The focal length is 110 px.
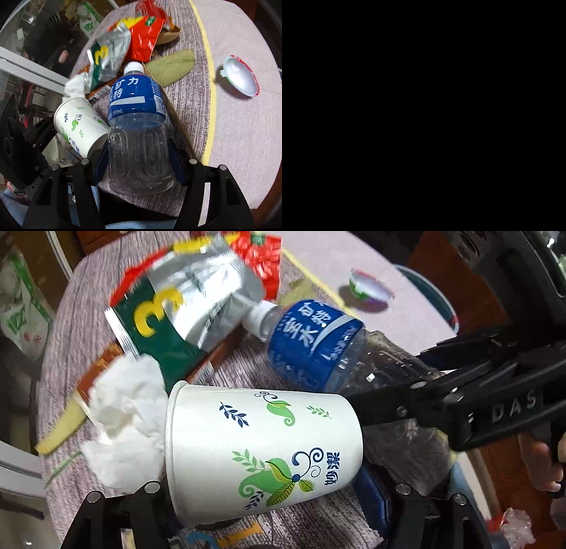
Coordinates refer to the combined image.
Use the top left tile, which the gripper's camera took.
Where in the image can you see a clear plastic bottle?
(137, 126)

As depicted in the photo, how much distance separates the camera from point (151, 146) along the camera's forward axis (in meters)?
0.088

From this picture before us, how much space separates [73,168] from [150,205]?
0.135 metres

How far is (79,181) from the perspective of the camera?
0.178 ft

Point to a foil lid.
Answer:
[241, 77]

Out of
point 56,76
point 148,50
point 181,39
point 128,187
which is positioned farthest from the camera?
point 56,76

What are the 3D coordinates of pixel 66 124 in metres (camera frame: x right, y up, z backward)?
(-0.095, -0.014, -0.119)

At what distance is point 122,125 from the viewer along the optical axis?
94 millimetres

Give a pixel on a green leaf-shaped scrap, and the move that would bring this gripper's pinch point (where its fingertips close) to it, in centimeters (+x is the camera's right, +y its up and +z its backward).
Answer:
(172,67), offset (4.4, 10.0, -0.3)

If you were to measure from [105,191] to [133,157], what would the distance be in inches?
5.87

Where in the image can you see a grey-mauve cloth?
(237, 132)

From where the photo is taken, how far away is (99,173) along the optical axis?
2.88 inches

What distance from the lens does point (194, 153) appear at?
0.125m

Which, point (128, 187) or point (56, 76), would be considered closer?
point (128, 187)

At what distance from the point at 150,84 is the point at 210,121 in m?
0.094

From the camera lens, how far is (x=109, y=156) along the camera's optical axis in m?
0.094

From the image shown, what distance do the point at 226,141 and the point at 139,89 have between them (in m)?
0.135

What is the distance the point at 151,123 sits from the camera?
94 mm

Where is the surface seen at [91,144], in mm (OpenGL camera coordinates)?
(-53, -33, -107)

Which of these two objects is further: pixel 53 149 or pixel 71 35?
pixel 53 149

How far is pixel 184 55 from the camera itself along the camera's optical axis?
12.8cm
